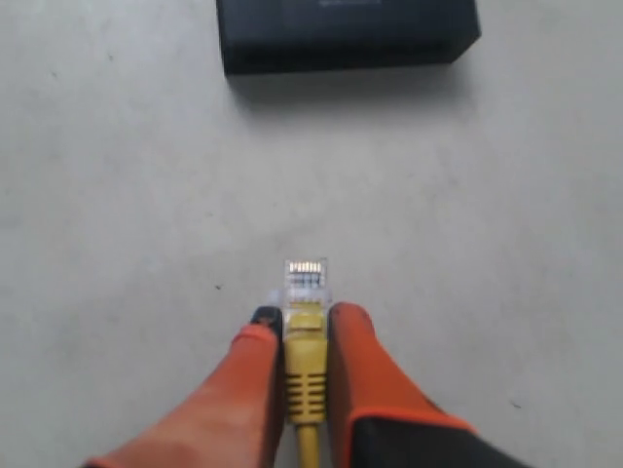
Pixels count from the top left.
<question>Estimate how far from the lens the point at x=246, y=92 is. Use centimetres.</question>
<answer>around 16.6 centimetres</answer>
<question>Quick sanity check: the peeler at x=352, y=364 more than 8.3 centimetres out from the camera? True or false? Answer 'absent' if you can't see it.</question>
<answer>absent</answer>
